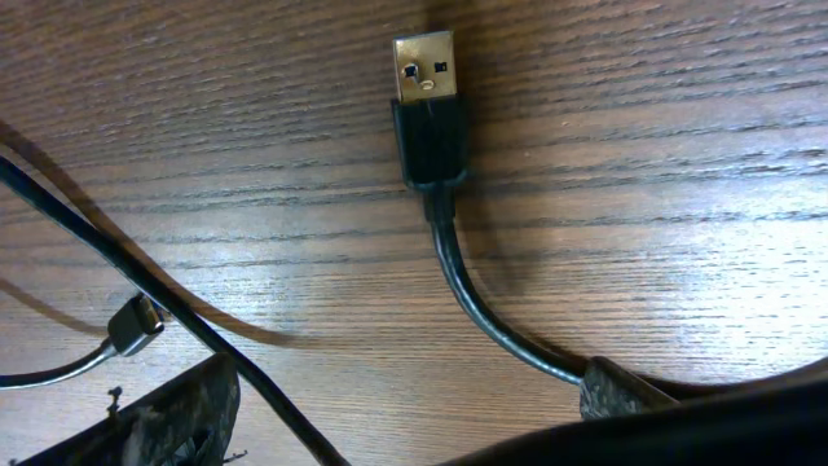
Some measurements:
How wide must the gripper open to fit around the small connector at (427, 105)? Around 1.4 centimeters across.
Let me know the length of the small connector at (427, 105). Roughly 3.2 centimeters.
